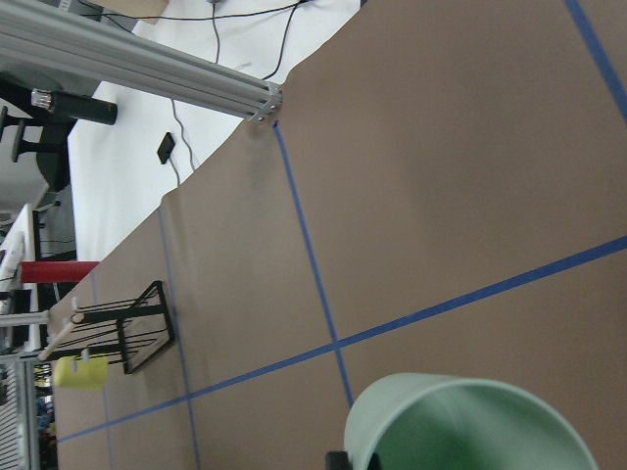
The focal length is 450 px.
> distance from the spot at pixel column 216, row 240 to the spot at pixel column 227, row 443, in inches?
12.2 in.
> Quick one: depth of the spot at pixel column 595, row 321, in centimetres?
38.3 cm.
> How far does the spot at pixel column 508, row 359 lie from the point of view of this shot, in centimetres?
42.6 cm.
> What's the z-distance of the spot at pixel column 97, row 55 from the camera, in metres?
0.504 m.
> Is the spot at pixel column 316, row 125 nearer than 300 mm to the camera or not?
No.
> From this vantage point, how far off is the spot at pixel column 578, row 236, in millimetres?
396 mm.
